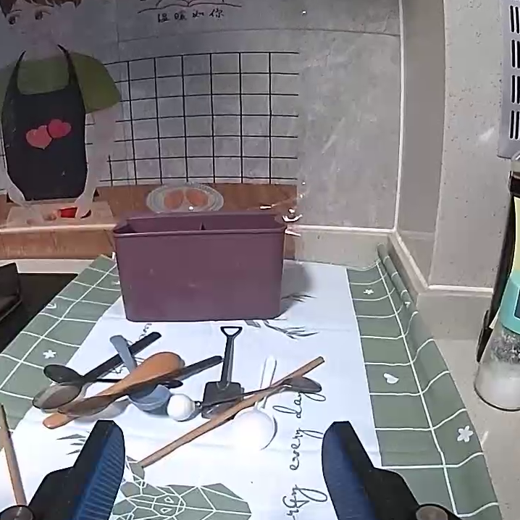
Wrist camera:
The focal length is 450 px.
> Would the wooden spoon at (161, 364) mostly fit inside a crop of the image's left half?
yes
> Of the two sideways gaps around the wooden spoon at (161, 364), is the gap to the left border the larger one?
no
